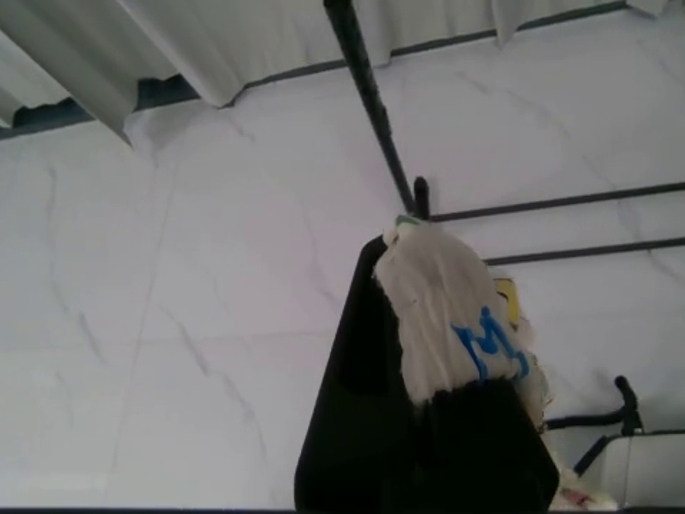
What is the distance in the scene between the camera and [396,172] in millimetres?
904

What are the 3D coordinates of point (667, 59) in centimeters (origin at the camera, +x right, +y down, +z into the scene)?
(88.9, -54.2, 122.8)

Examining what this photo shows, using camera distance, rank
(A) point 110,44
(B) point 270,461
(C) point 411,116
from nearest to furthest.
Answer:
1. (B) point 270,461
2. (C) point 411,116
3. (A) point 110,44

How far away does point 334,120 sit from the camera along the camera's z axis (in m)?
1.493

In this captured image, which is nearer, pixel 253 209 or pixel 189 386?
pixel 189 386

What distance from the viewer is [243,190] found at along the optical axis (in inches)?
58.69

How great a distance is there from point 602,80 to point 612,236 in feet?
1.575

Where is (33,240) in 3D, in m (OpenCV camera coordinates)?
(-1.112, -0.059, 1.689)

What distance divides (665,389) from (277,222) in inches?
41.61

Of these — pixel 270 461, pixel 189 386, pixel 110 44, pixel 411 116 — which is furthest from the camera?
pixel 110 44

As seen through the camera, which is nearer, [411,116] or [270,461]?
[270,461]

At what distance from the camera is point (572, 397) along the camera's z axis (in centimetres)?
97.8

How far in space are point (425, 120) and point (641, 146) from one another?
22.78 inches

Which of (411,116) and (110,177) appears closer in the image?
(411,116)

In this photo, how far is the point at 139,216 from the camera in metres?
1.582

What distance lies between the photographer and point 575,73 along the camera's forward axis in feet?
4.247

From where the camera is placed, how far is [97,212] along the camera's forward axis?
5.415 ft

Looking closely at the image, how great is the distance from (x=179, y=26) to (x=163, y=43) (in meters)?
0.071

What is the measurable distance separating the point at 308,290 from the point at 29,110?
1.533m

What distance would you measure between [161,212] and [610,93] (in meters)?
1.404

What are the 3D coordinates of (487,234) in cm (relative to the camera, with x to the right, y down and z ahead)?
(37.6, -5.7, 118.7)

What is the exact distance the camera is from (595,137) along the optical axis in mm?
1202

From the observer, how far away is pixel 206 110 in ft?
5.543
